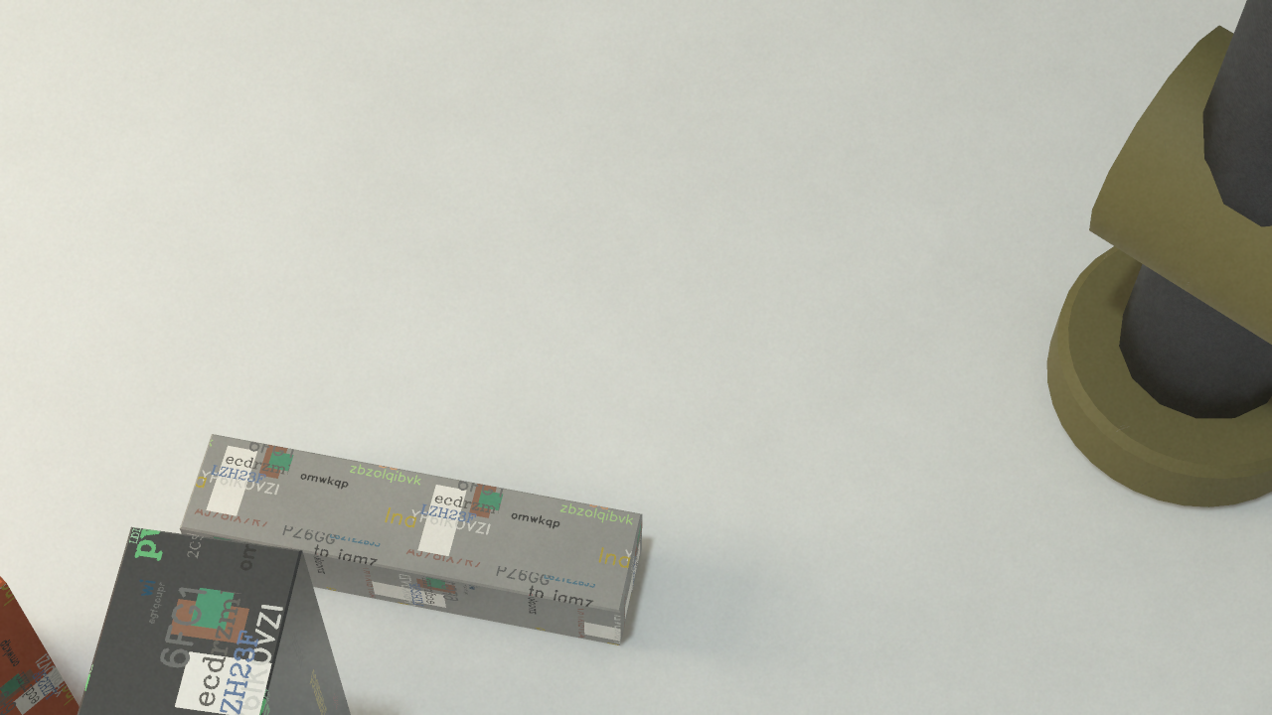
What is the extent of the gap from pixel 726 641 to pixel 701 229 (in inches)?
8.01

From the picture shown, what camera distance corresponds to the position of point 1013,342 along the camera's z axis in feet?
3.24

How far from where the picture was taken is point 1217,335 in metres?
0.87

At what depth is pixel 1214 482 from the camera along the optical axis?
922 mm

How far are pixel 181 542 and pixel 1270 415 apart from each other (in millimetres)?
469

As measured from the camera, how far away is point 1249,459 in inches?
36.17

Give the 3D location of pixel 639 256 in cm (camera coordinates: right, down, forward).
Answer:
(0.2, -4.6, 100.8)

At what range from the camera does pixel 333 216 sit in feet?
3.34

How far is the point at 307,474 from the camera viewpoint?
91.1 cm

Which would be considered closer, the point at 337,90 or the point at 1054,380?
the point at 1054,380

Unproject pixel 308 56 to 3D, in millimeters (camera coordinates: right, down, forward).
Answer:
(-158, -145, 1063)

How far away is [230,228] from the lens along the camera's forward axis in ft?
3.33

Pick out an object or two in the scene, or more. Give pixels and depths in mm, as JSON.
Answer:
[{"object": "box", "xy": [425, 537], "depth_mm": 897}]

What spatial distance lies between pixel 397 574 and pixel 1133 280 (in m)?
0.34

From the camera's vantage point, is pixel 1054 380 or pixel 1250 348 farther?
pixel 1054 380

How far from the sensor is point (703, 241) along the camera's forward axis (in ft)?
3.32

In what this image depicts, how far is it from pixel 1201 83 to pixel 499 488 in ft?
1.05

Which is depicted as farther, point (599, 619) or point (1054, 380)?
point (1054, 380)
